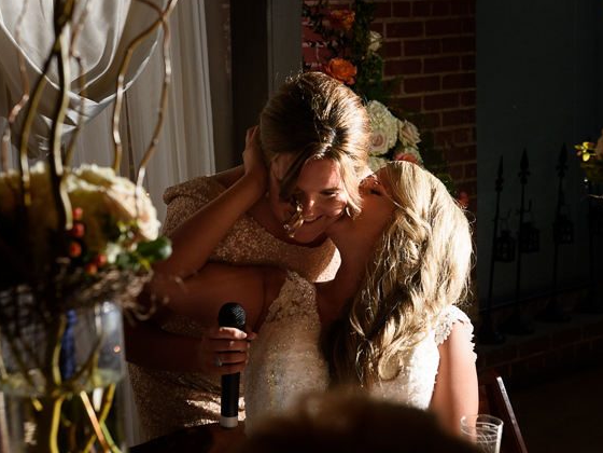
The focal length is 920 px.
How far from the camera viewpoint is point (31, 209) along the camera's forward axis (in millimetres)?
759

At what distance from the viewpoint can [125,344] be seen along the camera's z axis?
2202 mm

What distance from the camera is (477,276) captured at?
15.6 ft

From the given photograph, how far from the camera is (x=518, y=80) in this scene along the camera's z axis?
4877mm

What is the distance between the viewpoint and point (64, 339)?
766mm

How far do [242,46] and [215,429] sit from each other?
5.67 ft

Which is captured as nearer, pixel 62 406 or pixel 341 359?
pixel 62 406

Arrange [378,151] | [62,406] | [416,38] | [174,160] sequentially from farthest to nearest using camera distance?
1. [416,38]
2. [174,160]
3. [378,151]
4. [62,406]

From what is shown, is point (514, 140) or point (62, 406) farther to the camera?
point (514, 140)

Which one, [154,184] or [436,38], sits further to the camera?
[436,38]

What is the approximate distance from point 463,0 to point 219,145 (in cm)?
156

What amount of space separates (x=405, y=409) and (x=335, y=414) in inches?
1.9

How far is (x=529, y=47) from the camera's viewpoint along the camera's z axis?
16.1 ft

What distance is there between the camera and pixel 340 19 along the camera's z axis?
10.3 feet

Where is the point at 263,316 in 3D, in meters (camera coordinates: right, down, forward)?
(-0.08, 0.20, 2.05)

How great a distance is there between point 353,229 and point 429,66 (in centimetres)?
247

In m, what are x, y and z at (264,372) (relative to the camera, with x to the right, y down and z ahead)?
(-0.08, 0.30, 1.90)

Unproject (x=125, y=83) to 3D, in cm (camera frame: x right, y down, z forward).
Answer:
(-62, -50, 325)

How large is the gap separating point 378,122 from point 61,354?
2254 millimetres

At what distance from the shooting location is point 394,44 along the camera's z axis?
412cm

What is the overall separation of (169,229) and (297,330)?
0.53 meters

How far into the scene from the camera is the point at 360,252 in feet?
6.45

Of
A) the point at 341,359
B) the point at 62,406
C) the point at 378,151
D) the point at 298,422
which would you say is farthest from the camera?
the point at 378,151
